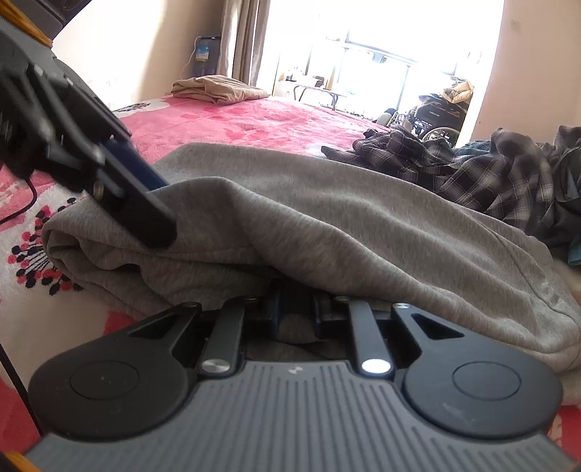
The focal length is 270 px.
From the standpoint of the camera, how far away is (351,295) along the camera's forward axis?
0.10m

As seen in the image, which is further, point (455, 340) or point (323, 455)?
point (455, 340)

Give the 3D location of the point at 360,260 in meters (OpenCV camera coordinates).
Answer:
(0.027, 0.009, 0.101)

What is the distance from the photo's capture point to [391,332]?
0.265ft

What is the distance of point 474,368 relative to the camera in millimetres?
48

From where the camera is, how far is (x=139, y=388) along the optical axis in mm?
46

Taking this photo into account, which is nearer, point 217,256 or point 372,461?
point 372,461

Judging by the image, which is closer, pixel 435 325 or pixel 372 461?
pixel 372 461

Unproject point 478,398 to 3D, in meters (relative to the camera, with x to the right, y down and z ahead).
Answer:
(0.040, 0.035, 0.040)

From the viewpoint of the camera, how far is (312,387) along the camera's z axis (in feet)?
0.17

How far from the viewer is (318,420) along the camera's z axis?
0.137ft

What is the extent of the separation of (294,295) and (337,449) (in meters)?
0.08

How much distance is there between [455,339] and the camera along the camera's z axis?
6.1cm

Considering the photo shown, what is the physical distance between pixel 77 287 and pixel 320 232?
170mm

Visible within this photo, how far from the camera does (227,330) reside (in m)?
0.07

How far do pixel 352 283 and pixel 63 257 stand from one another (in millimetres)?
189

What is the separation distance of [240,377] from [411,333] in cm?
4.7
